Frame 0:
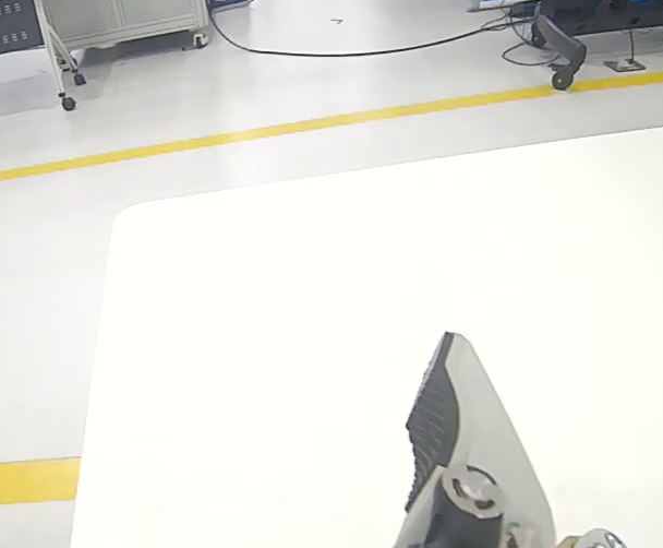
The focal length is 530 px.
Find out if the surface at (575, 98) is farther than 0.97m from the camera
Yes.

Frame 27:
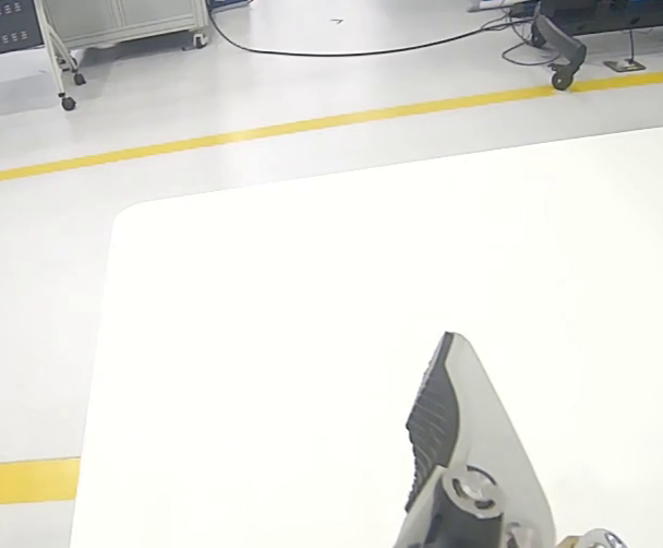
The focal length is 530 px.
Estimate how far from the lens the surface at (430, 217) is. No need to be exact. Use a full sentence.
By my estimate, the surface at (430, 217) is 0.5m from the camera.

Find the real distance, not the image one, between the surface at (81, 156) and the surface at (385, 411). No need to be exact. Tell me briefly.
Straight-line distance, the surface at (81, 156) to the surface at (385, 411): 2.2m.

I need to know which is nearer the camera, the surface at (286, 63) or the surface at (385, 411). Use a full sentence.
In the comparison between the surface at (286, 63) and the surface at (385, 411), the closer to the camera is the surface at (385, 411).

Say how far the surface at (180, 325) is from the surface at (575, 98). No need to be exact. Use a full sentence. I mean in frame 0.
The direct distance between the surface at (180, 325) and the surface at (575, 98) works out to 2.3m.

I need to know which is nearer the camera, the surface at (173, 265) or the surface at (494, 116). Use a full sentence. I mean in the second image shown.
From the camera's viewpoint, the closer of the surface at (173, 265) and the surface at (494, 116) is the surface at (173, 265).

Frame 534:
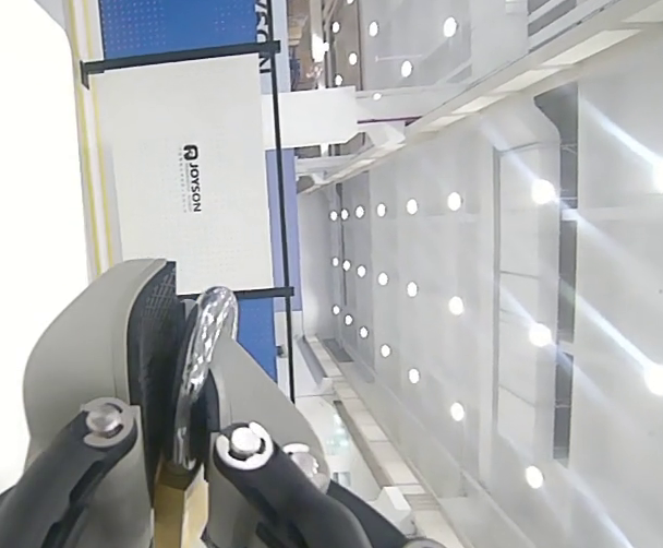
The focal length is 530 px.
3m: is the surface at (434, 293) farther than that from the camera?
Yes.

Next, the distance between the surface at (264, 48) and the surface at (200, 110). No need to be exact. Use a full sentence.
A straight line from the surface at (264, 48) to the surface at (200, 110) would be 0.5m long.

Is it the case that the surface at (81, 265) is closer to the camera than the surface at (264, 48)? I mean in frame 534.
Yes.

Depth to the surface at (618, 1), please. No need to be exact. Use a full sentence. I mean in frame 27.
Looking through the camera, the surface at (618, 1) is about 2.6m away.

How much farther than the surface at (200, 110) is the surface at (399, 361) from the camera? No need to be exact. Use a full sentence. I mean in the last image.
The depth of the surface at (399, 361) exceeds that of the surface at (200, 110) by 5.0m.

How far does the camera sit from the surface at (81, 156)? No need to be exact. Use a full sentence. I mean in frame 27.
The camera is separated from the surface at (81, 156) by 2.1m.

